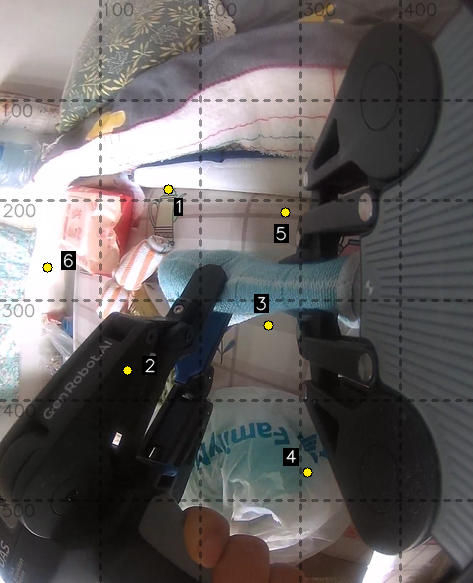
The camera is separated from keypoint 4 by 6.4 in.
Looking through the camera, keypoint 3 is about 9.8 in away.
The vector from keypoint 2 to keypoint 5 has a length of 7.7 in.
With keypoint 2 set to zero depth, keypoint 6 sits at 51.4 in.
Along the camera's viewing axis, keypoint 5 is 9.2 in out.
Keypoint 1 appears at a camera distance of 12.0 in.
